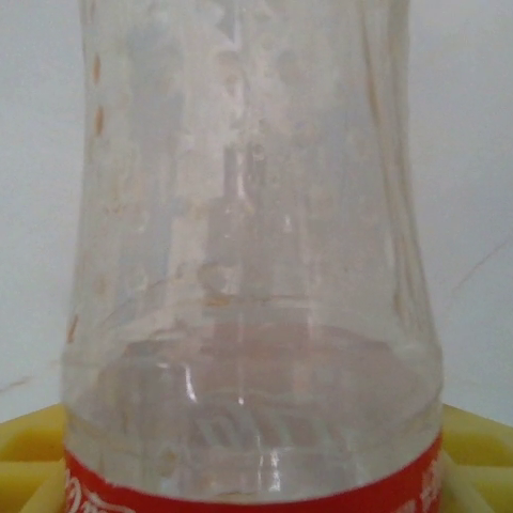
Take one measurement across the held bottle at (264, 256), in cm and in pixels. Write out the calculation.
Actual size ≈ 16.0 cm
Opposite edges: (78, 256), (419, 256)
Size in pixels = 419 - 78 = 341 px
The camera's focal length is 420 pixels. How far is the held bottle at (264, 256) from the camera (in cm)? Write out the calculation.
Distance = focal length × actual size / size in pixels = 420 × 16.0 / 341 = 19.7 cm
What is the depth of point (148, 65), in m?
0.20
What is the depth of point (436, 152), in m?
0.20
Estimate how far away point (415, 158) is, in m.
0.20
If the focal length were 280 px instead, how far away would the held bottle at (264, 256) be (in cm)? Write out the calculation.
Distance = focal length × actual size / size in pixels = 280 × 16.0 / 341 = 13.1 cm
